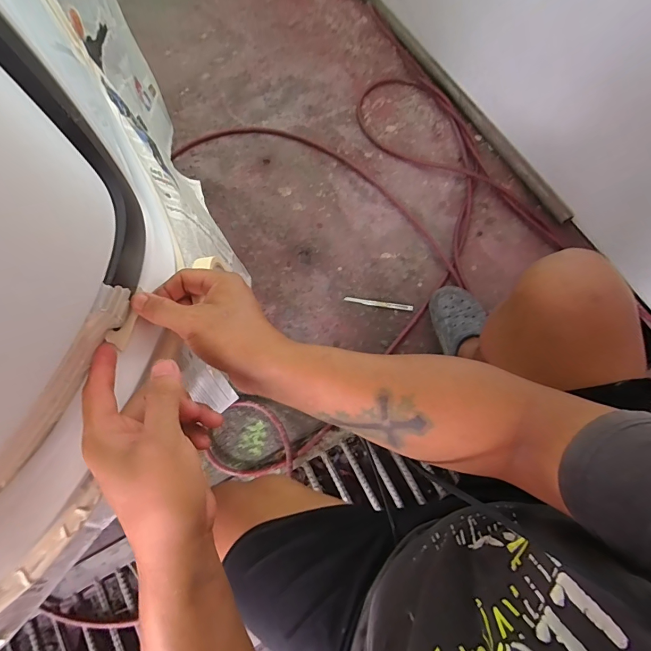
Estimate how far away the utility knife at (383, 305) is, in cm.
92.5
